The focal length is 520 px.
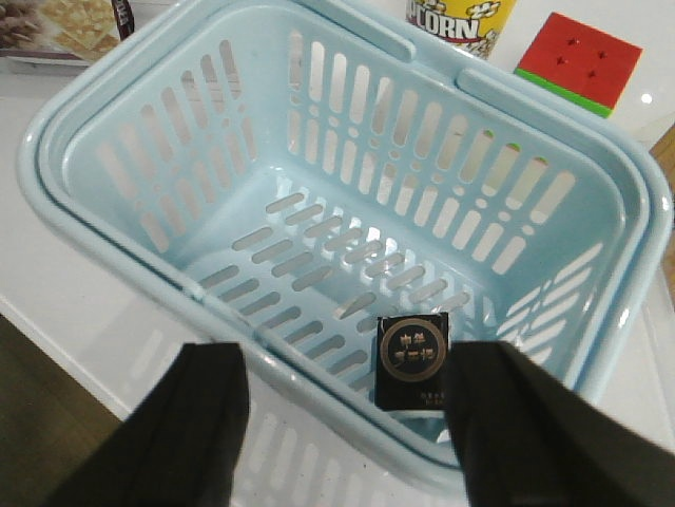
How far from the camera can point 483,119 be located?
0.325m

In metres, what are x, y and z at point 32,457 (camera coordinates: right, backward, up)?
(-0.613, -1.061, -0.439)

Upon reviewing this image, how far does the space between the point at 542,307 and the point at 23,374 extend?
3.847 feet

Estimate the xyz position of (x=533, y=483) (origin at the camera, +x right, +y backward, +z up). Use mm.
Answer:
(28, -74, -34)

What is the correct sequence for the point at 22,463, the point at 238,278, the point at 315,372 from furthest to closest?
the point at 22,463 → the point at 238,278 → the point at 315,372

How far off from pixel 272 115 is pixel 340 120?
66 millimetres

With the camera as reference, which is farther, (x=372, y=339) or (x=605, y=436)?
(x=372, y=339)

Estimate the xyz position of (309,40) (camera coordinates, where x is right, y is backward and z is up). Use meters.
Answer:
(-0.017, -0.361, 0.139)

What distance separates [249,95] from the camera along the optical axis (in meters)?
0.405

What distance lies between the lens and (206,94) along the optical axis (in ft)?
1.209

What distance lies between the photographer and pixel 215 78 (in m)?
0.370

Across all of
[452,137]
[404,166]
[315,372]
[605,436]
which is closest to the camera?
[605,436]

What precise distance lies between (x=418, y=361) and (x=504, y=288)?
0.341 feet

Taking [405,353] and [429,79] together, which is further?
[405,353]

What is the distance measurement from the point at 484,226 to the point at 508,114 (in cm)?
10.1

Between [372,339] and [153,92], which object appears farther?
[372,339]

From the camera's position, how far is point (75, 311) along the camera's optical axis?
0.426 meters

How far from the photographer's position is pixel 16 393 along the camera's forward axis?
1.122 meters

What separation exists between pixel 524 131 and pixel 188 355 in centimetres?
26.9

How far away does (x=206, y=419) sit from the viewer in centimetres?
8.6

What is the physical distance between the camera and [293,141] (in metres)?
0.458

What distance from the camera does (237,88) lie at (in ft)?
1.294

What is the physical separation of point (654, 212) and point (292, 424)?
27.7 cm
